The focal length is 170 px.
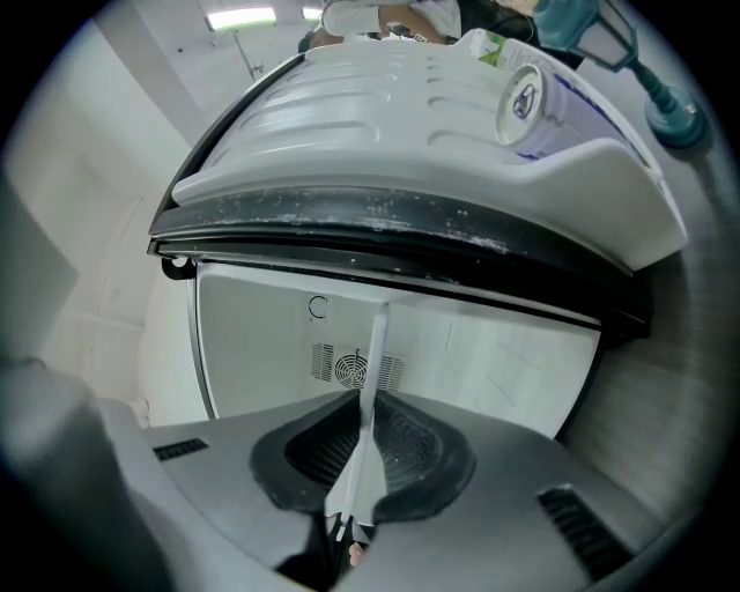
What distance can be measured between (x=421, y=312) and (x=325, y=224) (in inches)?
10.88

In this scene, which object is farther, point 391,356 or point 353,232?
point 391,356

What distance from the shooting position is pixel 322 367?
0.348 m

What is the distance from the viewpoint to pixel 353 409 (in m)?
0.090

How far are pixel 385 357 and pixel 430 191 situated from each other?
0.311 metres

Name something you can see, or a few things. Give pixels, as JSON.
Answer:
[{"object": "can", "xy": [524, 102]}, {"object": "fridge door", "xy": [465, 121]}]

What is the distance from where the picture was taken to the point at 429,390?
325mm

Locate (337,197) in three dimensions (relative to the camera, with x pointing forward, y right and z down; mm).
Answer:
(62, -14, -41)

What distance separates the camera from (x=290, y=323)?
1.066 feet

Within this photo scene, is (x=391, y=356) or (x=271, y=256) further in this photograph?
(x=391, y=356)

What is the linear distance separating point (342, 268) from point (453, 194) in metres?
0.063

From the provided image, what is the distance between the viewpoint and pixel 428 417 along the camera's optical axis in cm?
6.7

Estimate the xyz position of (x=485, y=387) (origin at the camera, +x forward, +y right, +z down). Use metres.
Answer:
(0.274, 0.213, 0.164)

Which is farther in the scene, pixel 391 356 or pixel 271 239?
pixel 391 356

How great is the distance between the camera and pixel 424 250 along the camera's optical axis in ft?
0.234

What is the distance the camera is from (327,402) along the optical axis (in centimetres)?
8.1

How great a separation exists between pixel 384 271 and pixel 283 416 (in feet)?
0.260

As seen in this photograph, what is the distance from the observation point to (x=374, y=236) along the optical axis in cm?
6.2
